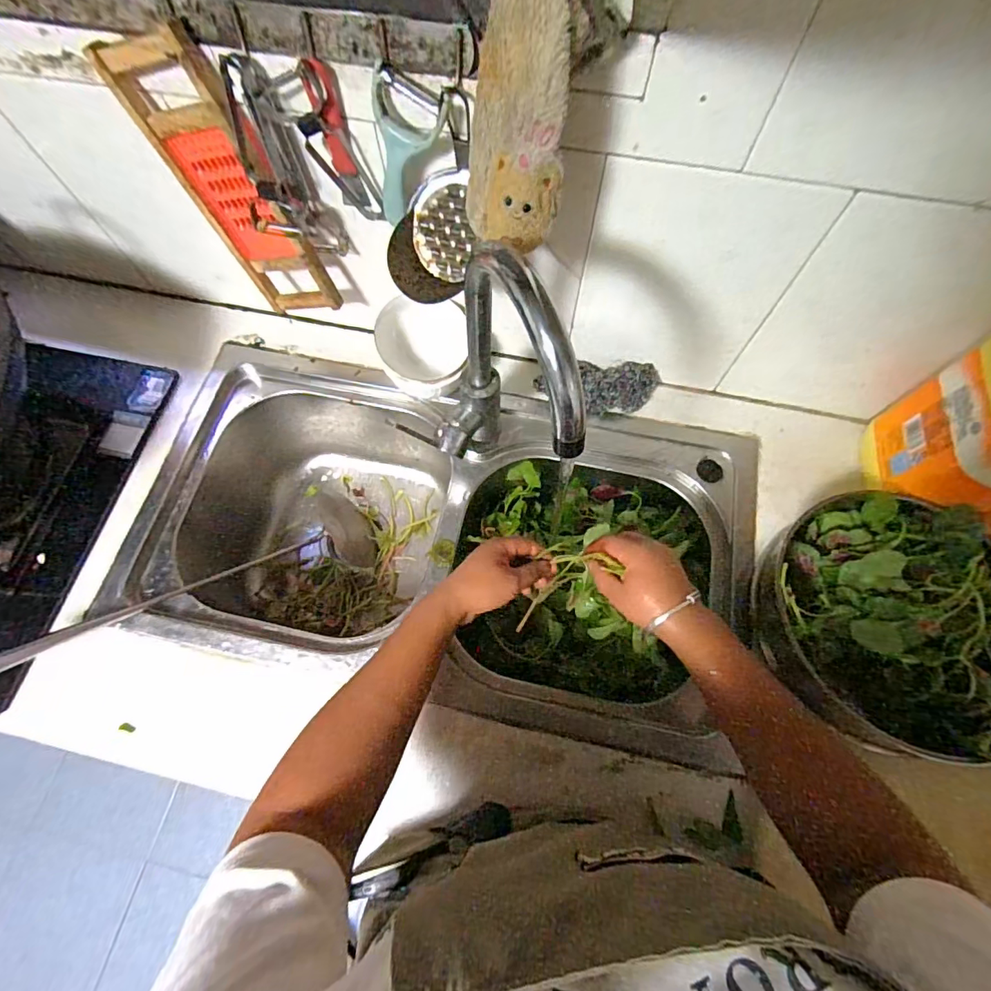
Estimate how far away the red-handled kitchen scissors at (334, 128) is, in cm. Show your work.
Opposite edges: (306, 57), (368, 219)
Real span across the line of sight: about 15.2 cm
Apparent span = sqrt((368 - 306)^2 + (219 - 57)^2) = 173 px
Focal length: about 490 px
Depth = focal length * real span / apparent span = 490 * 15.2 / 173 = 43.1 cm
